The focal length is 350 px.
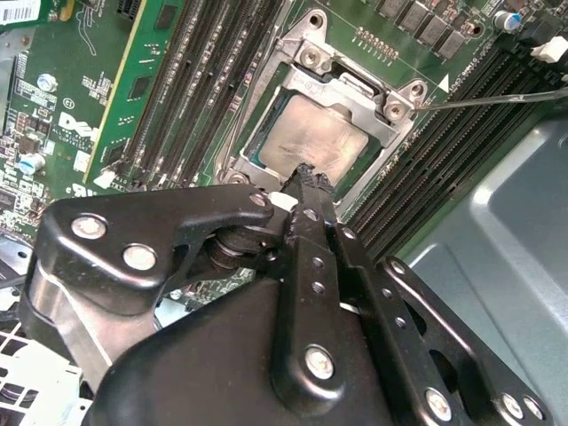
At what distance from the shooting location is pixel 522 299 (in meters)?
0.14

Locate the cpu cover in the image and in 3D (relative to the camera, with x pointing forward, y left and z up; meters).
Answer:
[380,135], at (0.167, -0.046, 0.036)

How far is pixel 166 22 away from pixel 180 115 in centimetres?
4.3

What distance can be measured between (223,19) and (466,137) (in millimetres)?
128

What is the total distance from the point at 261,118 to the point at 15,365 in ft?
0.71

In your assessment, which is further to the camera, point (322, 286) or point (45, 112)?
point (45, 112)

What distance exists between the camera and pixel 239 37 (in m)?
0.15

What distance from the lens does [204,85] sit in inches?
6.27

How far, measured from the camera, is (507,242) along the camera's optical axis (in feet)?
0.54

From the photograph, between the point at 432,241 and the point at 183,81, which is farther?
the point at 432,241

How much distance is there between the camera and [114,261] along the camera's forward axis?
65mm

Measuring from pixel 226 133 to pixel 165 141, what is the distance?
0.03m

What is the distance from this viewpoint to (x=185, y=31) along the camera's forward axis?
5.78 inches

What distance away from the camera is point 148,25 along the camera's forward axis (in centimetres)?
12.3

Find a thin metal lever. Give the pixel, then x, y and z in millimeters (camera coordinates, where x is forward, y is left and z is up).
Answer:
[497,99], at (122, -75, 39)

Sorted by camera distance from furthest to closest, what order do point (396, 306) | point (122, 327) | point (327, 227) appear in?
point (327, 227) → point (396, 306) → point (122, 327)

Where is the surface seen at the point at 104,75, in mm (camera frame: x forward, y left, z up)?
(158, 81, 62)

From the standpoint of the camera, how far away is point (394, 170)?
0.598 ft

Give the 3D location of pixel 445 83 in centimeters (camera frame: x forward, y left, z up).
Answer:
(16.1, -7.5, 5.9)
